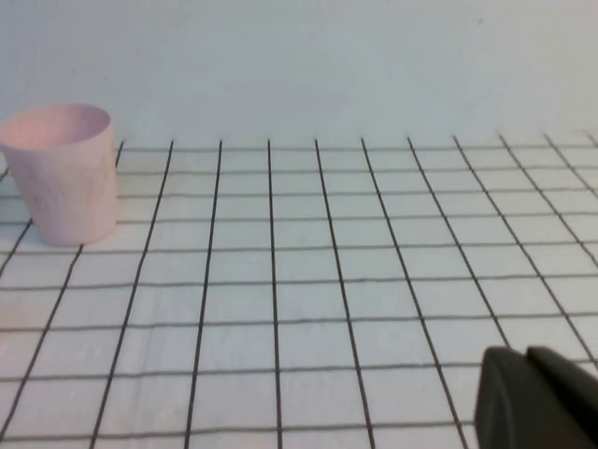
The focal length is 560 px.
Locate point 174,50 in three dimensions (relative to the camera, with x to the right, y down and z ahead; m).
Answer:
(-0.111, -0.170, 0.537)

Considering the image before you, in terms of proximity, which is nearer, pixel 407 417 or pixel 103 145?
pixel 407 417

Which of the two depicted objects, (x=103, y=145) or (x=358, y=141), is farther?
(x=358, y=141)

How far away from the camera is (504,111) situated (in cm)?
60.9

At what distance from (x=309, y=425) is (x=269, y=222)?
202mm

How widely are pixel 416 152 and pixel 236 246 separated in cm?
23.9

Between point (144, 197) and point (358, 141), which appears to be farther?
point (358, 141)

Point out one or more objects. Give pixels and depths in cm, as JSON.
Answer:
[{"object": "cup", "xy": [62, 172], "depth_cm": 40.4}]

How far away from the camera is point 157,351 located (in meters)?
0.366

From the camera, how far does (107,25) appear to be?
0.518 meters

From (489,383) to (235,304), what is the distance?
0.307 meters

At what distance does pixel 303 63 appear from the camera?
55.5 centimetres

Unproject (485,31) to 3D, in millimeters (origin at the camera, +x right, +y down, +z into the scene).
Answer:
(188, -194, 553)

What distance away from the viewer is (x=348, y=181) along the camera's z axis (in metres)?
0.542

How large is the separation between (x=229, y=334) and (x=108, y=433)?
0.317 ft

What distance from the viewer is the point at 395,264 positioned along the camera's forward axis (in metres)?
0.445

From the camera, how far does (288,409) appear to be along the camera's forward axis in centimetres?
33.3

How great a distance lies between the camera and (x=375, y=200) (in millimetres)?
517
